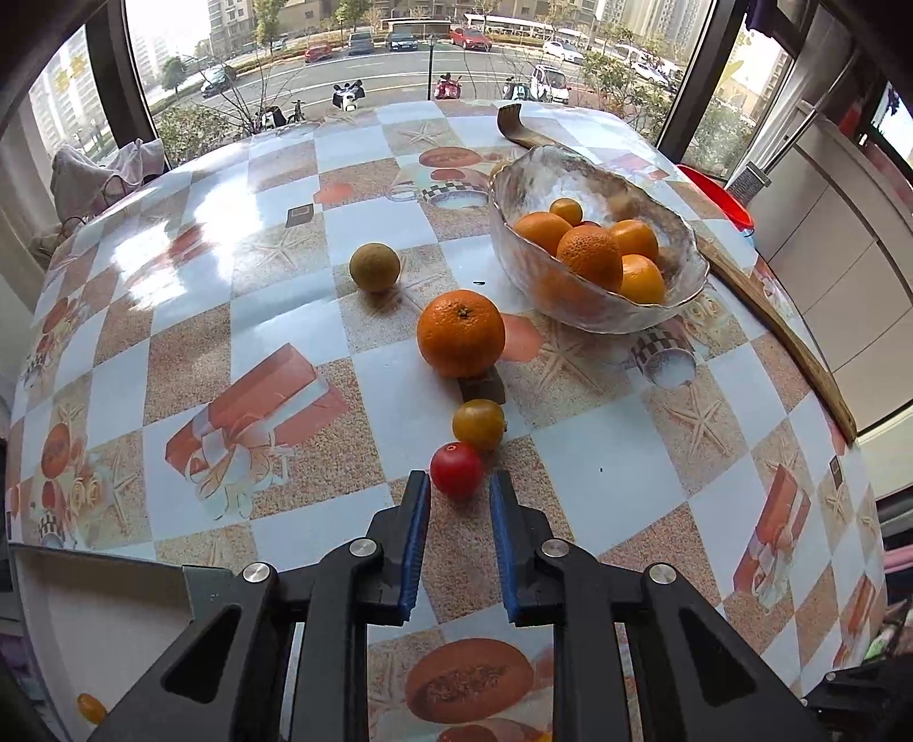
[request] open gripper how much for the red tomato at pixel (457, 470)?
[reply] about 21 millimeters
